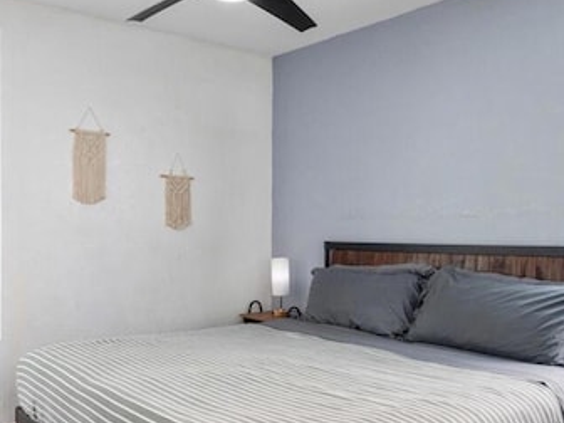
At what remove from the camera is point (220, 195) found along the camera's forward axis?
4677 mm

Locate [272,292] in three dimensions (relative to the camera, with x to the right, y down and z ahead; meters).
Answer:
(-0.07, 0.61, 4.62)

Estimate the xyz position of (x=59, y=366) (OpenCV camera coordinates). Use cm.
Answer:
(-97, 67, 262)

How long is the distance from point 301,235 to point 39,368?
2.39 meters

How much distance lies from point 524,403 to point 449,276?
1.20 metres

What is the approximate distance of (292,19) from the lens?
276 cm

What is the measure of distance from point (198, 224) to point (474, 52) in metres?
2.19

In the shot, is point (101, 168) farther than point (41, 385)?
Yes

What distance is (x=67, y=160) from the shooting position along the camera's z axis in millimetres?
3869

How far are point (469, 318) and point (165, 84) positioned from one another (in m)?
2.61

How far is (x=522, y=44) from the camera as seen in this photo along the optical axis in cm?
341

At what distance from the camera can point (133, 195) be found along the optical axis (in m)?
4.18

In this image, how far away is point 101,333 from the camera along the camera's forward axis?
13.1ft

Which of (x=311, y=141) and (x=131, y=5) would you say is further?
(x=311, y=141)

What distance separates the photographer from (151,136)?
4.29 m

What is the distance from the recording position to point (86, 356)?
2.76 m

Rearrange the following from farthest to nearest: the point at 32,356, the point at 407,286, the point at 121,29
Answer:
the point at 121,29 > the point at 407,286 > the point at 32,356

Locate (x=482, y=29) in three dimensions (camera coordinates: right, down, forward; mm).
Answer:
(1133, -1031, 3589)

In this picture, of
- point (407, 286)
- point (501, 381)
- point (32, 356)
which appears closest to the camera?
point (501, 381)

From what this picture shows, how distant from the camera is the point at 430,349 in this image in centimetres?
301

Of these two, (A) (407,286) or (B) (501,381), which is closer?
(B) (501,381)

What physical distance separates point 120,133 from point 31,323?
4.44 feet

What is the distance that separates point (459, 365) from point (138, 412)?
1.41m
